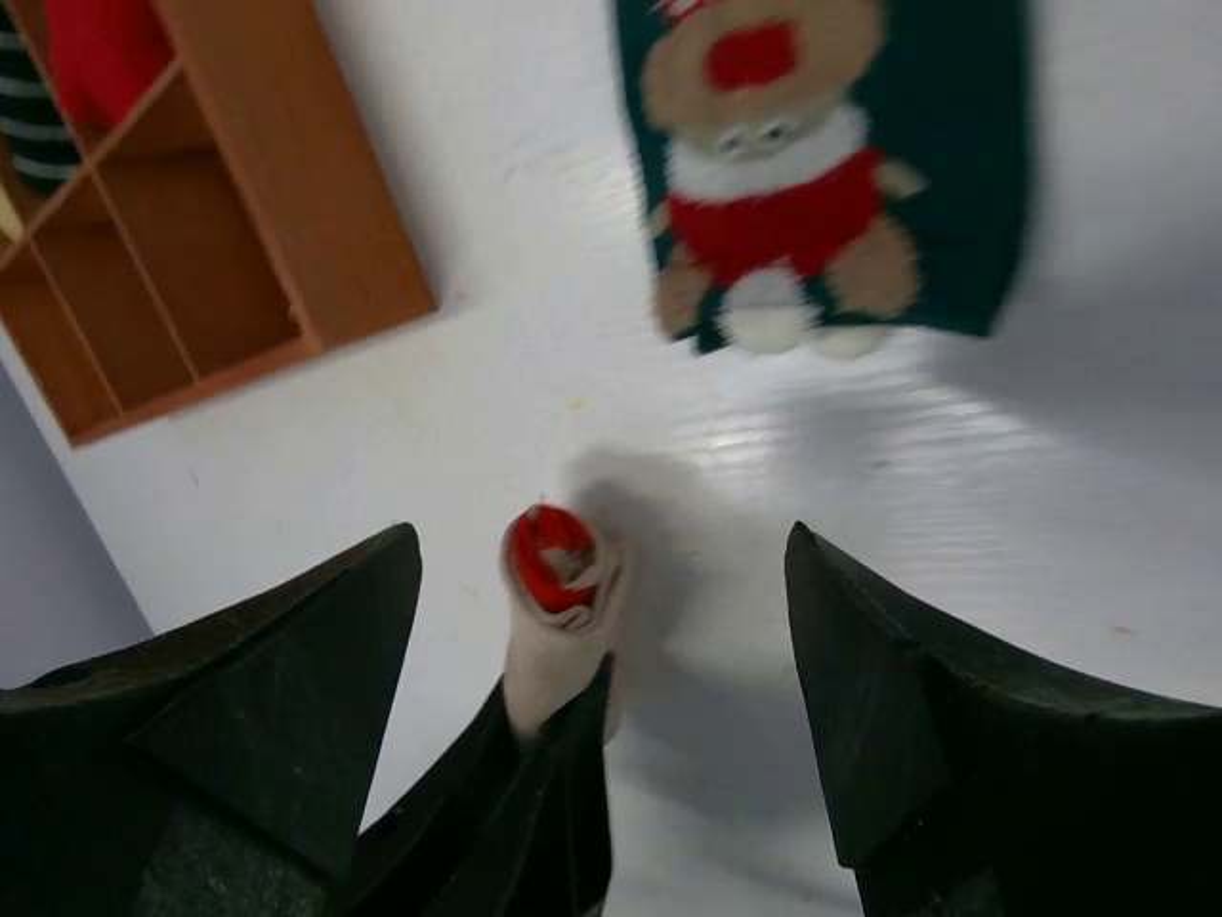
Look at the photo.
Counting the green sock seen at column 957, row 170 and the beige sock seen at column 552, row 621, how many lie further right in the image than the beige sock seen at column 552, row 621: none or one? One.
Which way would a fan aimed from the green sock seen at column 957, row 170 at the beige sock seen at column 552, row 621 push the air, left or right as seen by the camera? Left.
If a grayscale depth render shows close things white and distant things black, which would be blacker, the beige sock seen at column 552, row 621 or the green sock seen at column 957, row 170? The beige sock.
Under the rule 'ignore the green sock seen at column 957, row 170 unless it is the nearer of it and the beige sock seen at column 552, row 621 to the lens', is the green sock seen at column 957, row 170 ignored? No.
